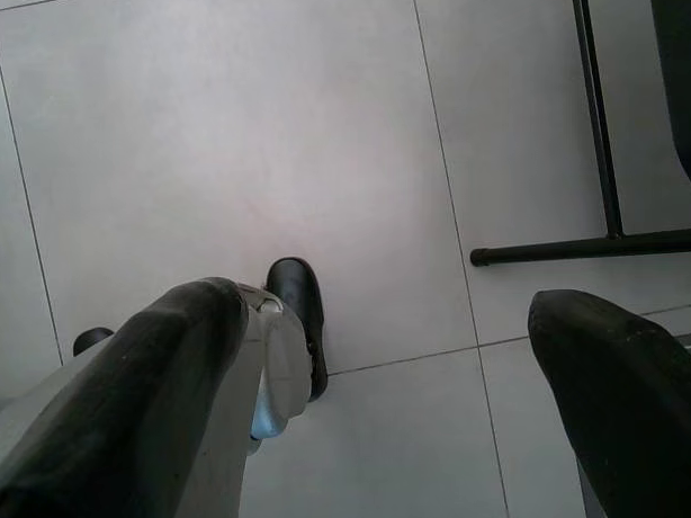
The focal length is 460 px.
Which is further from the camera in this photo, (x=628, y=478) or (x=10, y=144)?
(x=10, y=144)

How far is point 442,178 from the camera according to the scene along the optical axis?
62.0cm

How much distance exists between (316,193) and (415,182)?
136 millimetres

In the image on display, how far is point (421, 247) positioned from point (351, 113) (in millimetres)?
205

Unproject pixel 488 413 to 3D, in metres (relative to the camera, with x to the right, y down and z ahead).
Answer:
(0.201, 0.217, 0.640)

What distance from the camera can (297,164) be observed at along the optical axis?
0.615m

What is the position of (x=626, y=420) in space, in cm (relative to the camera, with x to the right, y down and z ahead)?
(4.4, 2.5, 7.1)

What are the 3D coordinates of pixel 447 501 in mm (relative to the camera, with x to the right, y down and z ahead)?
(145, 344, 649)

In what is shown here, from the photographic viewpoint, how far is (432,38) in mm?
607

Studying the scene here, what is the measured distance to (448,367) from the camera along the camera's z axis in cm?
63.7

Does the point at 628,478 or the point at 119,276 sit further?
the point at 119,276

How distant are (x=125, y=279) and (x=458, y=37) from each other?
560mm

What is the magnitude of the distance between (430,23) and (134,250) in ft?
1.657

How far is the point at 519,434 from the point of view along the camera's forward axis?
0.641m

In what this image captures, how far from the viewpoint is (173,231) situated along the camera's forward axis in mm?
620

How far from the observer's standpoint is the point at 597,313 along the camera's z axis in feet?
0.265

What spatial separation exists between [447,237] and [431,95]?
0.635 feet

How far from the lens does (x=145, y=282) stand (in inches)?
24.66

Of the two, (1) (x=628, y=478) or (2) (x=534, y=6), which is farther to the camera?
(2) (x=534, y=6)

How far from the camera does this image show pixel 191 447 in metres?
0.080

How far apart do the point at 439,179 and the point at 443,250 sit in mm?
97
